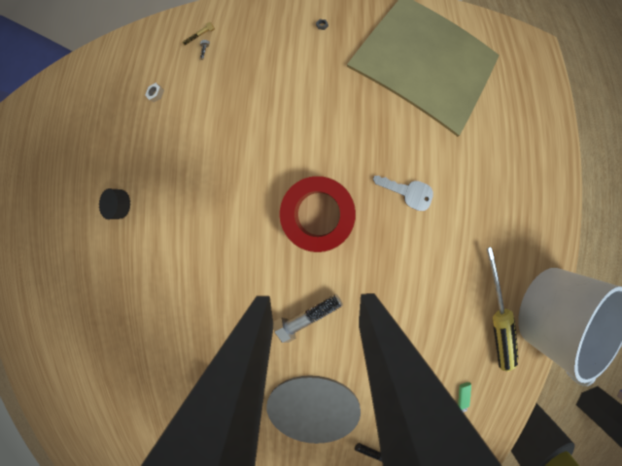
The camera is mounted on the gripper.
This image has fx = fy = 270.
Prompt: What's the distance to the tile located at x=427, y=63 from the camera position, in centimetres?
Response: 18.4 cm

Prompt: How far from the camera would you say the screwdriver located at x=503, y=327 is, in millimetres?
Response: 179 mm

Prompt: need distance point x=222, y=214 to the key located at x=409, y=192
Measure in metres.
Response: 0.150 m

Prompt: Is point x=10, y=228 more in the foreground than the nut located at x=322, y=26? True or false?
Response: false

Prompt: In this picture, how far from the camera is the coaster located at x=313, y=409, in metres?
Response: 0.216 m

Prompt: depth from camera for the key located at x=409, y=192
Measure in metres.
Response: 0.195 m

